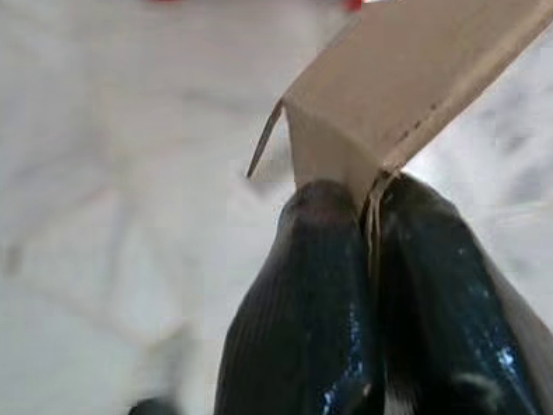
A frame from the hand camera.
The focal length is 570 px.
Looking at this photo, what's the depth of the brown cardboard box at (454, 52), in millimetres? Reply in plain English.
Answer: From where the picture was taken, the brown cardboard box at (454, 52) is about 87 mm away.
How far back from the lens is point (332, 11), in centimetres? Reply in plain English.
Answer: In camera coordinates, point (332, 11) has a depth of 86.6 cm.
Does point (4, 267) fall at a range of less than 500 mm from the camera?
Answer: No
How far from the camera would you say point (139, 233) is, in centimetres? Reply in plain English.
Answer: Along the camera's viewing axis, point (139, 233) is 74.5 cm out.
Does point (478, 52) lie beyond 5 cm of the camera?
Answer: Yes
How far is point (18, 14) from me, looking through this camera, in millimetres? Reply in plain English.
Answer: From where the picture was taken, point (18, 14) is about 840 mm away.
